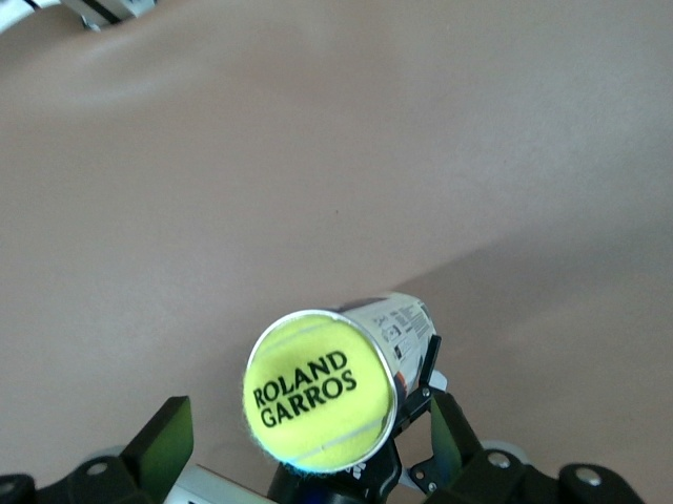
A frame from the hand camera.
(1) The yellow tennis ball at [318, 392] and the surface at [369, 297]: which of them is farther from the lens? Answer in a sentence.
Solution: Of the yellow tennis ball at [318, 392] and the surface at [369, 297], the more distant from the viewpoint is the surface at [369, 297].
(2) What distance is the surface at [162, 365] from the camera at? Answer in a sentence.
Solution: Seen from the camera, the surface at [162, 365] lies at a depth of 42.6 cm.
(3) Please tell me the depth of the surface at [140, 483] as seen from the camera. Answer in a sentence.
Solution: The surface at [140, 483] has a depth from the camera of 11.0 cm.
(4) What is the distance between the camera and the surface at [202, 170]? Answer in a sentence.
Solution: From the viewpoint of this photo, the surface at [202, 170] is 41.2 cm away.
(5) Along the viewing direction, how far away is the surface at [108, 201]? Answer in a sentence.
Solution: The surface at [108, 201] is at a depth of 42.8 cm.
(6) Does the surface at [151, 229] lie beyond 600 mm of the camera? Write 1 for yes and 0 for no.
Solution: 0
